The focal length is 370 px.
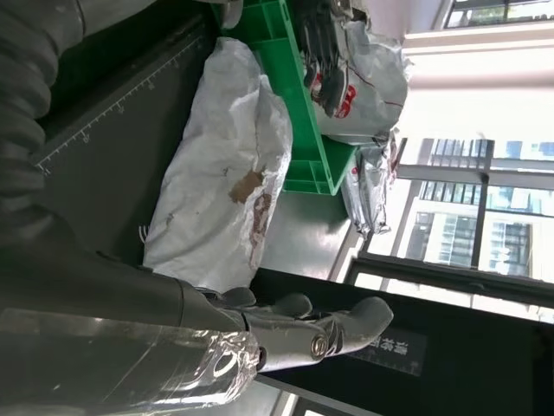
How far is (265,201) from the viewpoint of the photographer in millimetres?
524

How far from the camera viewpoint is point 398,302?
0.463 m

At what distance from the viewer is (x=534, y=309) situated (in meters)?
2.560

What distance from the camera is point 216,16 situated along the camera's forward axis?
52.6 cm

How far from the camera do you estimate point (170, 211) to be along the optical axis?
43.2cm

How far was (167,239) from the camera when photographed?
0.424 m

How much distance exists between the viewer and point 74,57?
375 mm

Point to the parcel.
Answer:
(224, 181)

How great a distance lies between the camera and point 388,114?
2.423 feet
